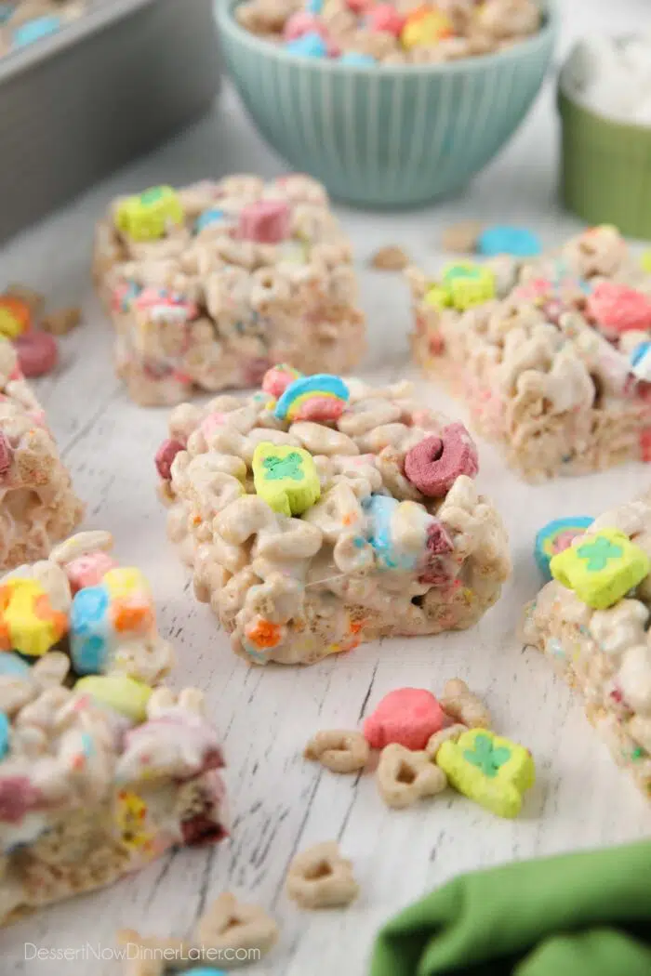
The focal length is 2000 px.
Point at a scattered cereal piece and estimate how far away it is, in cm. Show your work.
Position in the image: (488, 770)
Opposite edges: (443, 743), (524, 791)
Apparent span = sqrt((524 - 443)**2 + (791 - 743)**2) = 94 px
Physical span ~ 1.6 cm
Distance = focal length * physical span / apparent span = 2000 * 1.6 / 94 = 34.0 cm
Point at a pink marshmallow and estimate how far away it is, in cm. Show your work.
Position in the image: (405, 719)
Opposite edges: (364, 733), (440, 706)
Apparent span = sqrt((440 - 364)**2 + (733 - 706)**2) = 81 px
Physical span ~ 1.4 cm
Distance = focal length * physical span / apparent span = 2000 * 1.4 / 81 = 34.6 cm
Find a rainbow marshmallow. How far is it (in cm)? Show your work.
Position in the image: (313, 399)
Opposite edges: (274, 409), (348, 390)
Apparent span = sqrt((348 - 274)**2 + (409 - 390)**2) = 76 px
Physical span ~ 1.5 cm
Distance = focal length * physical span / apparent span = 2000 * 1.5 / 76 = 39.5 cm
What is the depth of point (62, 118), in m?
0.49
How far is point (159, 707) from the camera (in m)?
0.33
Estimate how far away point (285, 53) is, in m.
0.47
